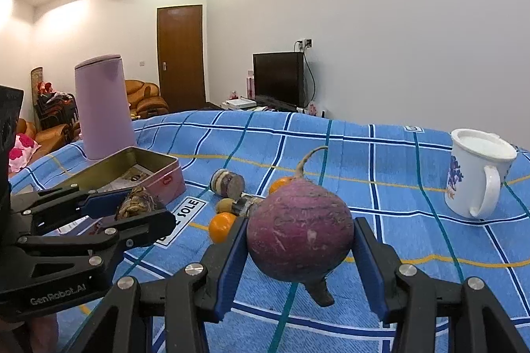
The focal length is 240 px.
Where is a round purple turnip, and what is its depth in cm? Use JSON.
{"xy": [299, 234], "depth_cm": 9.0}
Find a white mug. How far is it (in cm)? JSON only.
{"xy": [480, 161], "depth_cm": 22.1}
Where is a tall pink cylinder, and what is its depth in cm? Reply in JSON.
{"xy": [100, 81], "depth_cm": 34.5}
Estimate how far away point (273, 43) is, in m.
2.167
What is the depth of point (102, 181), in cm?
30.5
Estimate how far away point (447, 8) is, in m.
0.884
